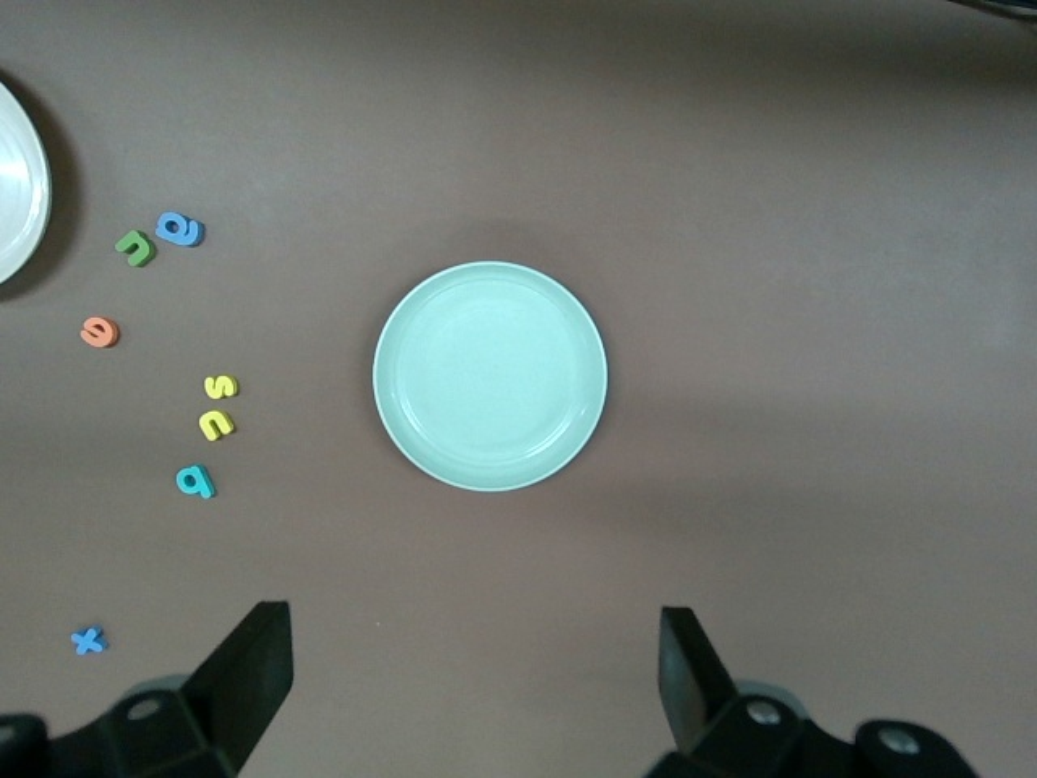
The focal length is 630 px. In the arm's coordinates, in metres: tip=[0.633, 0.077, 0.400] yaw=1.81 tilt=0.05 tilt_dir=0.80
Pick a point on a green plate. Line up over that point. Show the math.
Green plate: pixel (490, 378)
Going straight down, the gripper lands at: (494, 390)
Error right in the image ≈ -0.003 m
Error up in the image ≈ 0.011 m
Image right, in the arm's axes = (cos(yaw), sin(yaw)) = (cos(1.81), sin(1.81)) = (-0.237, 0.972)
Image up, in the arm's axes = (-sin(yaw), cos(yaw)) = (-0.972, -0.237)
Move = error right * image right + error up * image up = -0.003 * (-0.237, 0.972) + 0.011 * (-0.972, -0.237) = (-0.010, -0.006) m
Goal = tip + move = (0.633, 0.077) + (-0.010, -0.006) = (0.623, 0.071) m
Length of the move = sqrt((-0.010)^2 + (-0.006)^2) = 0.012 m
Lined up before the move (within 0.02 m)? 0.012 < 0.02, so yes
